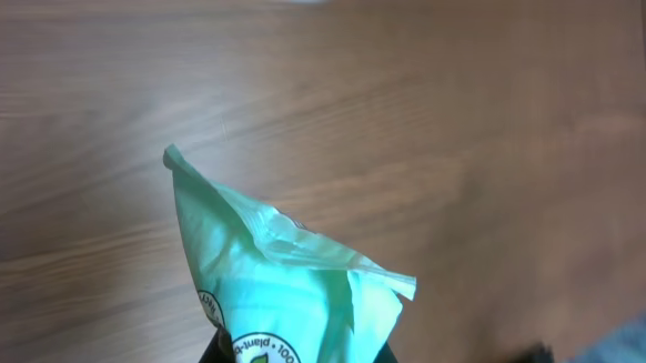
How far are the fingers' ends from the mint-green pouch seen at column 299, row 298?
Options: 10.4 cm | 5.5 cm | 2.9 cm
2.9 cm
